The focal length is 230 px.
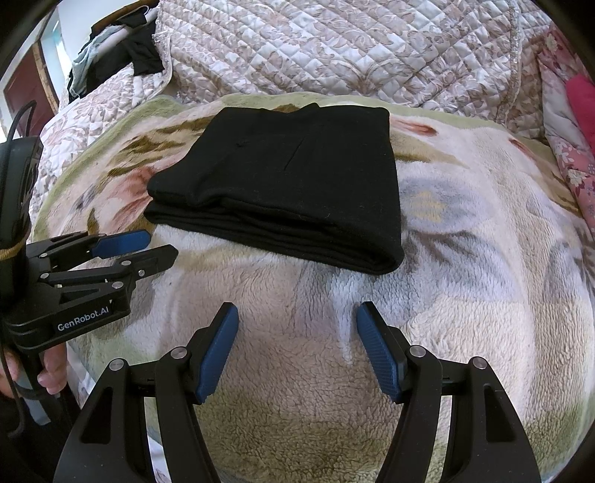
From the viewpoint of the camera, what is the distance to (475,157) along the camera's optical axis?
0.630 feet

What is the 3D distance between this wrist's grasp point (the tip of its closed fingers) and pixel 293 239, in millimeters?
43

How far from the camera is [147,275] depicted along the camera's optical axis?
13.1 cm

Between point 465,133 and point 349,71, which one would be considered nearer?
point 465,133

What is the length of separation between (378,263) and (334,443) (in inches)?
3.84

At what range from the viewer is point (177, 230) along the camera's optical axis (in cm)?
17.4

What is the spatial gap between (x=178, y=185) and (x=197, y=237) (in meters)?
0.043

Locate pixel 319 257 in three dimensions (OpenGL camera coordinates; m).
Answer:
(0.014, -0.005, -0.134)

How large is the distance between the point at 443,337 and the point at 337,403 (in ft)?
0.211

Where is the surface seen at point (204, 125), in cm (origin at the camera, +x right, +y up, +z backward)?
(-15.2, 20.7, -31.9)

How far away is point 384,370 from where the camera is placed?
0.239ft

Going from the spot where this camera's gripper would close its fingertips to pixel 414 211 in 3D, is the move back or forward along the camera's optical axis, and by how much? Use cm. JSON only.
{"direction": "forward", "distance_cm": 2.7}

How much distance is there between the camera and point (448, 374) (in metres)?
0.061

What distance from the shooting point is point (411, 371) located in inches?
2.56

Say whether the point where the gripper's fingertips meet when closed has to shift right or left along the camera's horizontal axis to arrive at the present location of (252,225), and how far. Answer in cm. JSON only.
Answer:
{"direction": "left", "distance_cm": 2.9}

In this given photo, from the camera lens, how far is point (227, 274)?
139 mm

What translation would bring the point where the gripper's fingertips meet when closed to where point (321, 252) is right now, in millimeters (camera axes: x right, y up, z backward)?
(13, 34, -3)

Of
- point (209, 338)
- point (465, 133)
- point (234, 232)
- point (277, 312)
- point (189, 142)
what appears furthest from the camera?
point (189, 142)

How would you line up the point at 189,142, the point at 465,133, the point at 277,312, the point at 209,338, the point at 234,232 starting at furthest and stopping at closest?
the point at 189,142 → the point at 465,133 → the point at 234,232 → the point at 277,312 → the point at 209,338

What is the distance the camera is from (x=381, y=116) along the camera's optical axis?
19.7 cm

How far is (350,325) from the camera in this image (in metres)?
0.112

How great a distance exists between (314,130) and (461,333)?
198 mm

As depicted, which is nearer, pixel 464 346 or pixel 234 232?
pixel 464 346

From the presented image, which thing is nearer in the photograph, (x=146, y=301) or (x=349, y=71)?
(x=146, y=301)

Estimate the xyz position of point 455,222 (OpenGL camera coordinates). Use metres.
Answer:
(0.121, 0.020, -0.143)

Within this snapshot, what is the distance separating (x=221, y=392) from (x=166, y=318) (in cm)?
6.1

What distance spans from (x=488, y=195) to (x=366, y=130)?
132mm
